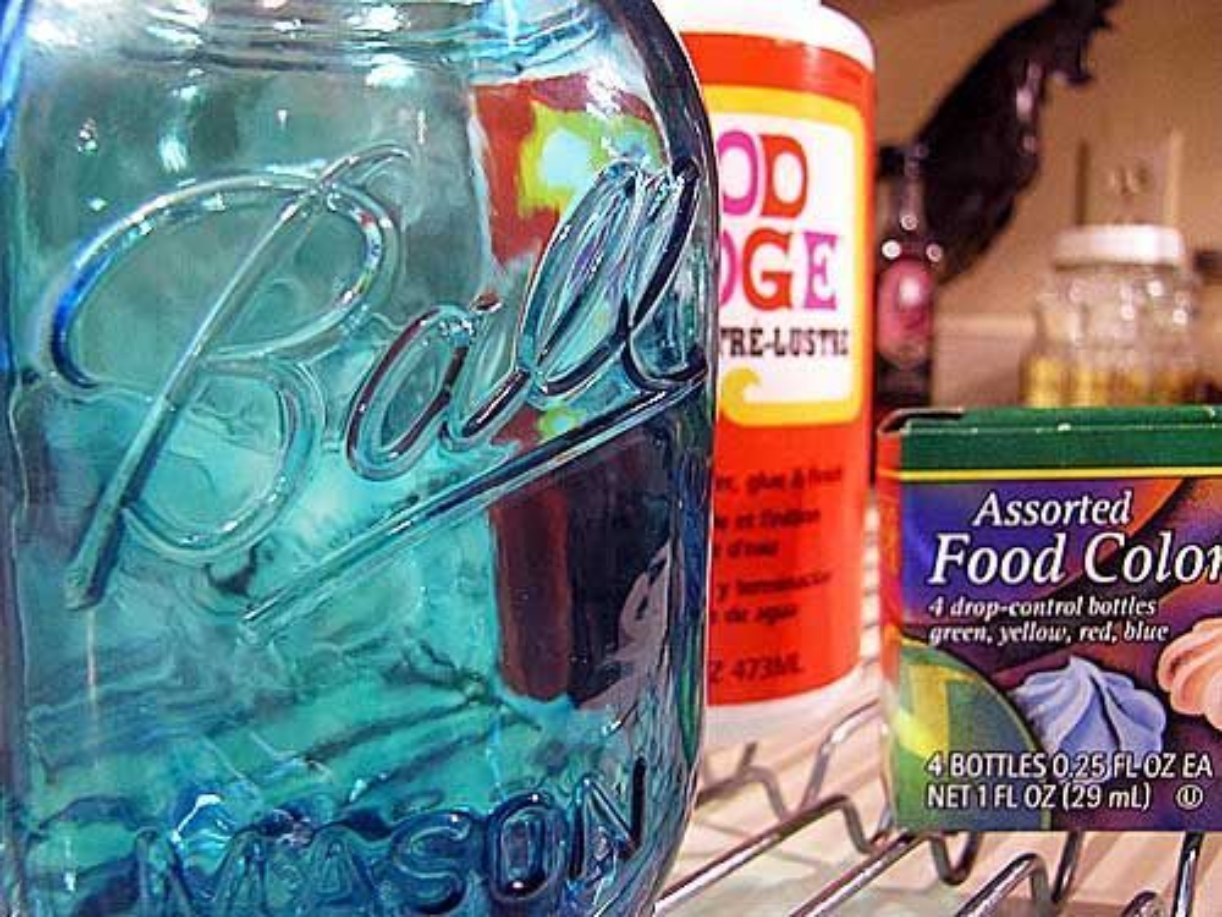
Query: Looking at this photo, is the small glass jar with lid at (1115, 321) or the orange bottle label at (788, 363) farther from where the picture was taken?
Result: small glass jar with lid
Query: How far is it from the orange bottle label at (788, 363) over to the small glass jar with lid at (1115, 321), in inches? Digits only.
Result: 18
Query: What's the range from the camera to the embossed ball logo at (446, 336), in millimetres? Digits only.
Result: 302
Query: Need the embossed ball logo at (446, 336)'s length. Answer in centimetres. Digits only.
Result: 8
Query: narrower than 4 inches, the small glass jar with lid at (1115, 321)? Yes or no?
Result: yes
